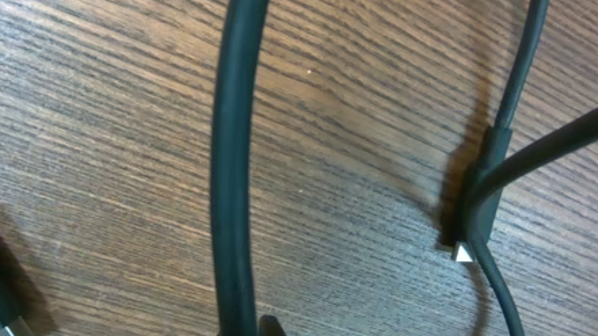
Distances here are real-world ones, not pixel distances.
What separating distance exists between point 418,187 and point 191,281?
0.231 feet

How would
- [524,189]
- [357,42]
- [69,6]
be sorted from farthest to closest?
[524,189] > [357,42] > [69,6]

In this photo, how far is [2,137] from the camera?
3.90 inches

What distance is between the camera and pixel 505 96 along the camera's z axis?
0.132 meters

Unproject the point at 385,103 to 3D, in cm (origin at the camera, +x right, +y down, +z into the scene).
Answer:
(2.3, -1.8, 12.4)

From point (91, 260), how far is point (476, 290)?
118 millimetres

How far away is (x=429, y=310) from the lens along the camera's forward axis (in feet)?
0.467

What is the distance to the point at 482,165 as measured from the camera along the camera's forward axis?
0.133m

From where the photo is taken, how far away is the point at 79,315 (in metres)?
0.113

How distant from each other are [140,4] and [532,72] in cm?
11.0

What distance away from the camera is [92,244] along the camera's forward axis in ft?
0.361

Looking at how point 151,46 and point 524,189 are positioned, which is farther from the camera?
point 524,189

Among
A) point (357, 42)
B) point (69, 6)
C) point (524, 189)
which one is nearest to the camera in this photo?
point (69, 6)

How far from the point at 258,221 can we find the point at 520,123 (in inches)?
3.26

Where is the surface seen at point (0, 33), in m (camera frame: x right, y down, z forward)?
(-0.068, -0.031, 0.095)

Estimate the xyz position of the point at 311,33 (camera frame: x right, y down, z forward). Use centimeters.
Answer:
(0.3, -3.4, 11.5)

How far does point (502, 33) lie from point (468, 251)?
6.4cm

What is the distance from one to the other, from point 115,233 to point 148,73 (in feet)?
0.138

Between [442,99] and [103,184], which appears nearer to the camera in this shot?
[103,184]

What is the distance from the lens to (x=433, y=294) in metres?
0.141

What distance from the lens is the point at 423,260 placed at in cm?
13.8

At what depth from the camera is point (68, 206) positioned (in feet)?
0.349

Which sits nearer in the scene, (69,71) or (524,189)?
(69,71)
